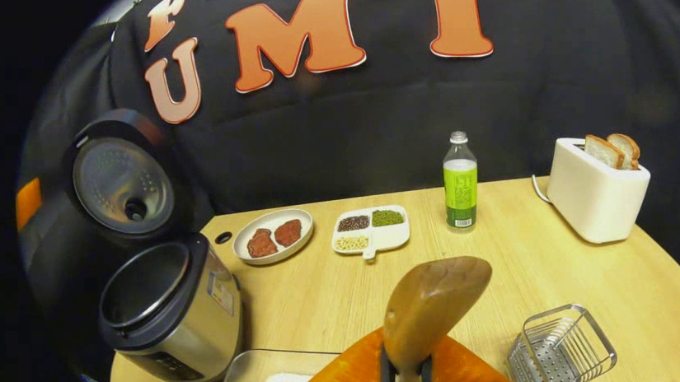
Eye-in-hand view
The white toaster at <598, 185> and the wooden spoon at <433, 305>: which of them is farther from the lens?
the white toaster
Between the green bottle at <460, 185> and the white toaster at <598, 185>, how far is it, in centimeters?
25 cm
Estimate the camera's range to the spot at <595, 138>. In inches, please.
12 in
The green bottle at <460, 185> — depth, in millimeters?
421 mm
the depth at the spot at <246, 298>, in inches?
18 in
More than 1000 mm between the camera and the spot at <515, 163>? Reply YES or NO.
NO
